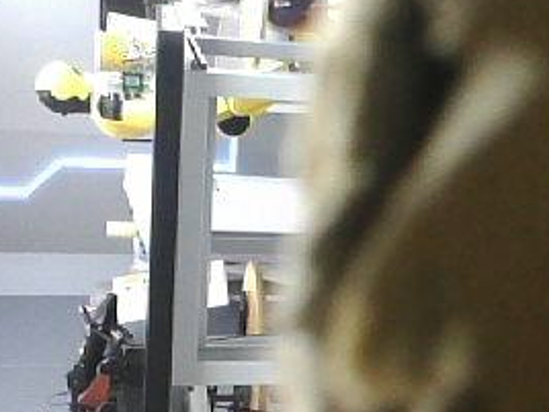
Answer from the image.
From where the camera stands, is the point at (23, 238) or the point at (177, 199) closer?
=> point at (177, 199)
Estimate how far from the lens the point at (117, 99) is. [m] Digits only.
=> 4.73
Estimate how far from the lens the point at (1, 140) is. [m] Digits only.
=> 5.30
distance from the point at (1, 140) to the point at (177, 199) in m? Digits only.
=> 3.04
